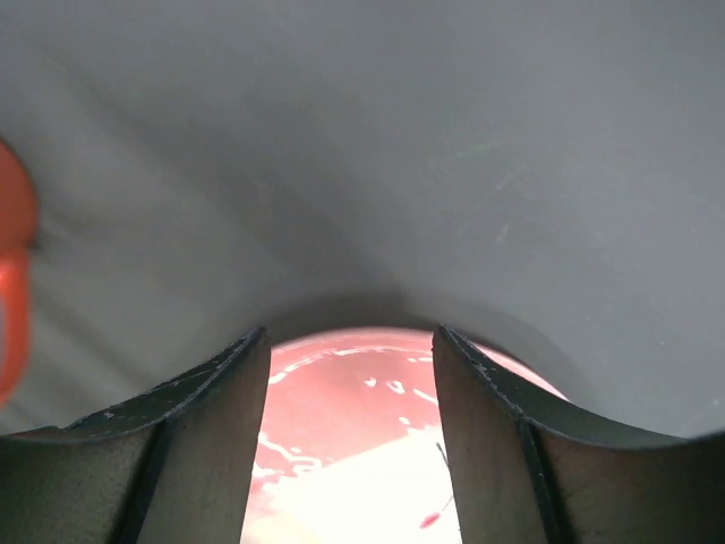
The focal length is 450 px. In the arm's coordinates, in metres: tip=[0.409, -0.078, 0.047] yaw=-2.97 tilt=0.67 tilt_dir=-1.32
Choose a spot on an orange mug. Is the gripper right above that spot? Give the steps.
Orange mug: at (18, 204)
Going straight down, the gripper lands at: (356, 312)
Error right in the image ≈ -0.124 m
Error up in the image ≈ 0.042 m
Image right, in the arm's axes = (cos(yaw), sin(yaw)) = (cos(-2.97), sin(-2.97)) = (-0.985, -0.171)
Image up, in the arm's axes = (-sin(yaw), cos(yaw)) = (0.171, -0.985)
Move = error right × image right + error up × image up = -0.124 × (-0.985, -0.171) + 0.042 × (0.171, -0.985) = (0.129, -0.020) m
Goal = tip + move = (0.409, -0.078) + (0.129, -0.020) = (0.538, -0.098) m
Length of the move = √(0.129² + (-0.020)²) = 0.131 m
Lined up (within 0.02 m)? 0.131 ≥ 0.02, so no
